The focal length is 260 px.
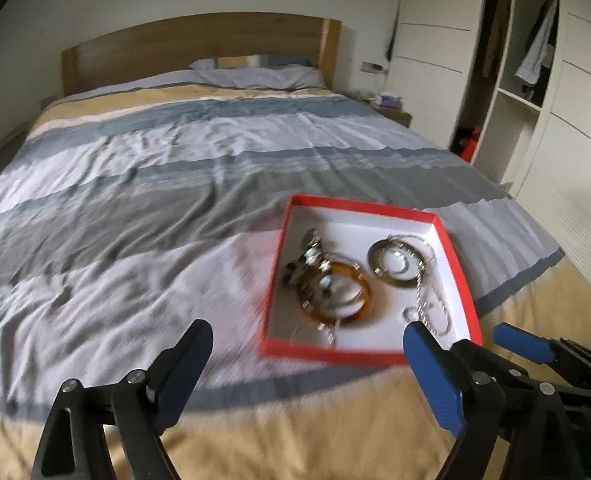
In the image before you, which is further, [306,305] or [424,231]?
[424,231]

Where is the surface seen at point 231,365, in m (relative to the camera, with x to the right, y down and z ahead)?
(-0.056, 0.106, 0.200)

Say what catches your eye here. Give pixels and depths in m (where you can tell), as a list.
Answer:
- nightstand (392, 110): 1.553 m
- amber bangle (345, 297)
- wooden headboard (200, 42): 1.174 m
- striped bedspread (175, 174): 0.441 m
- beaded bracelet (307, 263)
- white wardrobe (579, 110)

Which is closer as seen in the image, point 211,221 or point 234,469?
point 234,469

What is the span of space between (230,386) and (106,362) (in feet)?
0.403

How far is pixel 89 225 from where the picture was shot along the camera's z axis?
31.1cm

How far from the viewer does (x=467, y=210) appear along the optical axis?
1.358 feet

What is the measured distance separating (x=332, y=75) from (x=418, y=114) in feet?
2.110

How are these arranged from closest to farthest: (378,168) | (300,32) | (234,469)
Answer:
(234,469), (378,168), (300,32)

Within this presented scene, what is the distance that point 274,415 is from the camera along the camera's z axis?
0.561 ft

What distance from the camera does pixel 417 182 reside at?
48.3 cm

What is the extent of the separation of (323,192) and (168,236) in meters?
0.241

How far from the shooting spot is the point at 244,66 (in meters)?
1.269

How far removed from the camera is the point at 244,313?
0.793ft

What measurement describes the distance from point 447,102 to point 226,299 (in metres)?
1.660

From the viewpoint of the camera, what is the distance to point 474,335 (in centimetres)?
19.9

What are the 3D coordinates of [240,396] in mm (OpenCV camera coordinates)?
(-46, 124, 180)

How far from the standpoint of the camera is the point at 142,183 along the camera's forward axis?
1.349 feet
